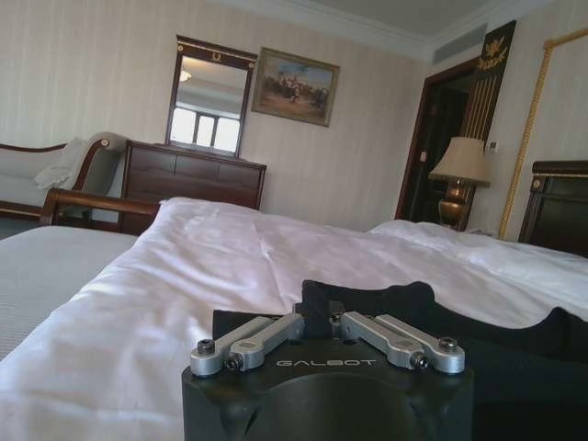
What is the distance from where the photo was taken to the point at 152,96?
3.346m

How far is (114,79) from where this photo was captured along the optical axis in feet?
10.702

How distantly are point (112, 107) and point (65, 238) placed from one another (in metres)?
2.415

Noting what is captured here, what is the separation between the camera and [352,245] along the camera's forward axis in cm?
122.7

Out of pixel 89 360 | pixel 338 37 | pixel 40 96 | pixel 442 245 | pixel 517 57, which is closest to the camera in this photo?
pixel 89 360

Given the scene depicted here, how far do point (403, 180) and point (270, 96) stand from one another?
65.61 inches

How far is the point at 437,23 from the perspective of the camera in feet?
11.255

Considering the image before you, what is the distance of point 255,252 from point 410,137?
3.509m

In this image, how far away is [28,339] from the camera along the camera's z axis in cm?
35.9

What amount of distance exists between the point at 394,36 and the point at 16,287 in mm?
3940

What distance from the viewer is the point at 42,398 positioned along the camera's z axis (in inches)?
10.43

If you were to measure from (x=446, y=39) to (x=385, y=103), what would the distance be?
32.11 inches

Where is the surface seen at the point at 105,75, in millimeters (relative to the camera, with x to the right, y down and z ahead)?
(-1721, -1354, 3241)

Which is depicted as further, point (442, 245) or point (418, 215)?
point (418, 215)

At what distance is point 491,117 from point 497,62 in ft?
1.412

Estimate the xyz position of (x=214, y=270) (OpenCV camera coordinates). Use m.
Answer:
(-0.151, 0.083, 0.670)

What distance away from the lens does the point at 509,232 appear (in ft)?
8.066

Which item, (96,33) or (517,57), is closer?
(517,57)

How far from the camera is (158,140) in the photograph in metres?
3.418

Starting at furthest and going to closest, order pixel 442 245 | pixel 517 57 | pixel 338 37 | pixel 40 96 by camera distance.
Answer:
pixel 338 37 → pixel 40 96 → pixel 517 57 → pixel 442 245

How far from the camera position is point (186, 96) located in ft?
11.046

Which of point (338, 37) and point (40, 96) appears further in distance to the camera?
point (338, 37)

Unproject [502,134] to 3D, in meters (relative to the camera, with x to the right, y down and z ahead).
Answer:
(1.522, -0.675, 2.662)
